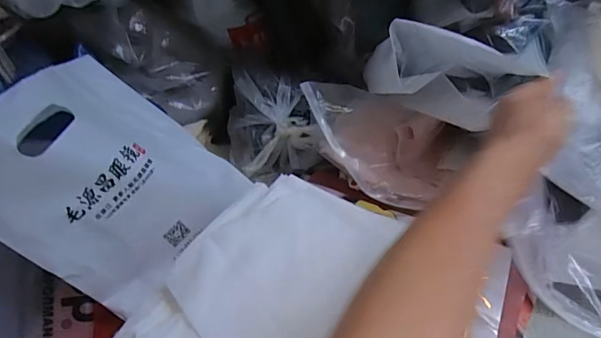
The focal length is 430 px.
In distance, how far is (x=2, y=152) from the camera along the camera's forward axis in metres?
0.354

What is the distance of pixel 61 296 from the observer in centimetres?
43.7

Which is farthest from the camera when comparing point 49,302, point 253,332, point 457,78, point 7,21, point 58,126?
point 7,21

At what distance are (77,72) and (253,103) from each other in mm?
216

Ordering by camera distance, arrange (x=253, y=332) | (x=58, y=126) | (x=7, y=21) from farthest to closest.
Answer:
1. (x=7, y=21)
2. (x=58, y=126)
3. (x=253, y=332)

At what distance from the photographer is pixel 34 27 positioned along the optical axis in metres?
0.597

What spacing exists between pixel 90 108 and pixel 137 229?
0.441 feet

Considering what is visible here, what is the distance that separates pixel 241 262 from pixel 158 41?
0.368m

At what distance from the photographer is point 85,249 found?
16.23 inches

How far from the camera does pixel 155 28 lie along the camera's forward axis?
0.585 metres

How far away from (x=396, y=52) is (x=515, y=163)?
191mm

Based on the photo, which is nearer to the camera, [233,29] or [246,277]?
[246,277]

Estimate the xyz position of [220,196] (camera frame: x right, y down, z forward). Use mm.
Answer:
(-99, 34, 525)

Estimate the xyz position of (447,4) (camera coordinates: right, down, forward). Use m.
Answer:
(0.181, -0.202, 0.529)

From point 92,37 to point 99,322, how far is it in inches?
15.27

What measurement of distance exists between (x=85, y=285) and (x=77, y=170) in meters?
0.120

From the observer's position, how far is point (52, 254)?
0.390m

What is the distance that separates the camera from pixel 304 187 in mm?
455

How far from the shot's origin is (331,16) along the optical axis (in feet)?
1.849

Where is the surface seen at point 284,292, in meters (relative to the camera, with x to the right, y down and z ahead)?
(-0.013, 0.100, 0.345)

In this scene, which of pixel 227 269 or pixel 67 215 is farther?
pixel 67 215

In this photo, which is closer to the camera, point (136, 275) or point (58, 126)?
point (58, 126)

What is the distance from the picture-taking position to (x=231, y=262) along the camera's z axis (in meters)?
0.356
